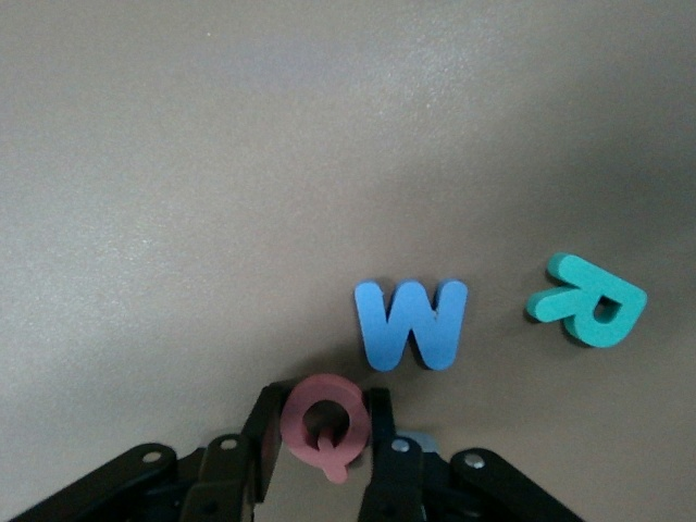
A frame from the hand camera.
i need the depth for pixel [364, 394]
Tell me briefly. In camera coordinates, pixel [364, 394] has a depth of 15.4 centimeters.
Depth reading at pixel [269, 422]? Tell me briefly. The distance from the camera to pixel [269, 422] is 13.4 centimeters.
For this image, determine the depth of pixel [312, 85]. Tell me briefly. Pixel [312, 85] appears at a camera distance of 14.4 centimeters.
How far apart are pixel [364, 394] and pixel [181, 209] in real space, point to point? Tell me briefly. The Euclidean distance from pixel [364, 394] to pixel [181, 209] measures 9.3 centimeters.
